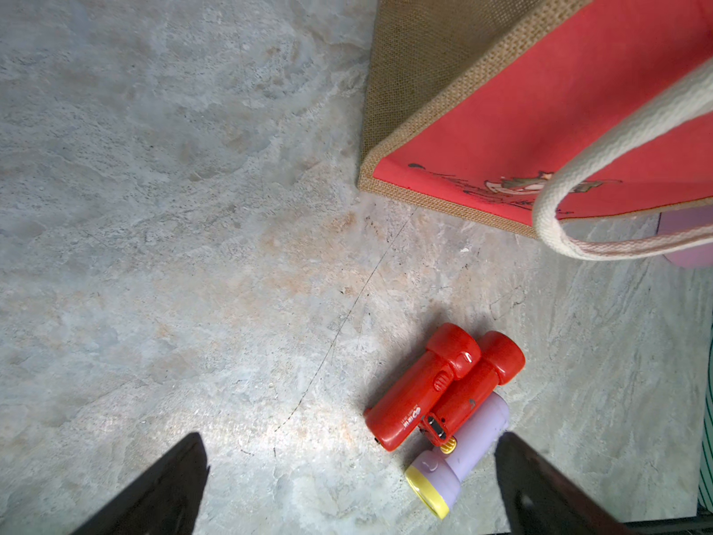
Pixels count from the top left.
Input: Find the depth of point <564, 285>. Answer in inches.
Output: 15.3 inches.
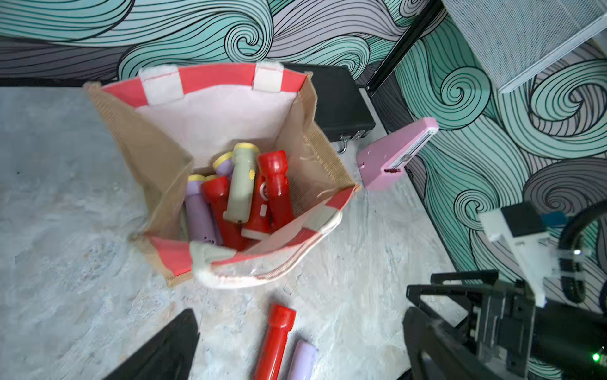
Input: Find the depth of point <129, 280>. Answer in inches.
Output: 13.2 inches.
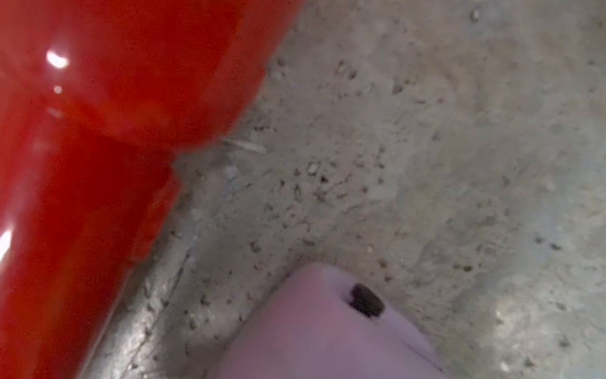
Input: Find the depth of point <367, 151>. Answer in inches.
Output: 4.1 inches.
